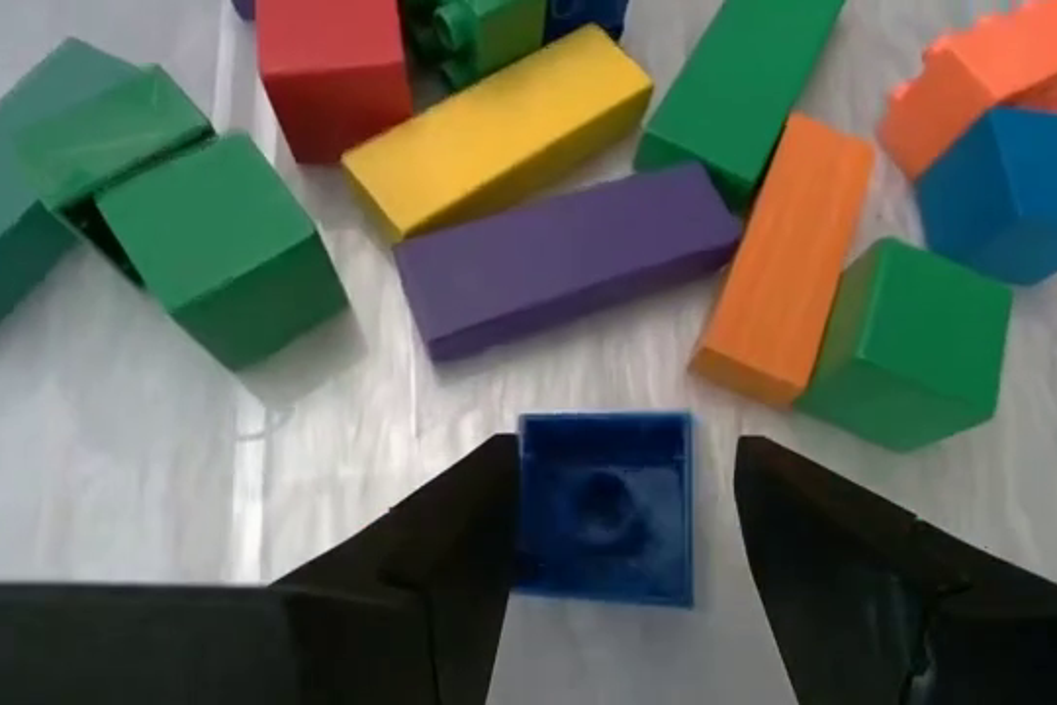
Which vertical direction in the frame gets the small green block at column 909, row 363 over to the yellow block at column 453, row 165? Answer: Up.
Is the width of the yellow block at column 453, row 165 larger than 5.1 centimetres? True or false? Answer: False.
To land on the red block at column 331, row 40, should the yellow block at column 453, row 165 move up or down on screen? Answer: Up.
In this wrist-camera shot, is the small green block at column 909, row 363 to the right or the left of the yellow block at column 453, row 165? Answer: Right.
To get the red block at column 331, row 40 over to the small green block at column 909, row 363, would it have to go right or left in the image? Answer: Right.
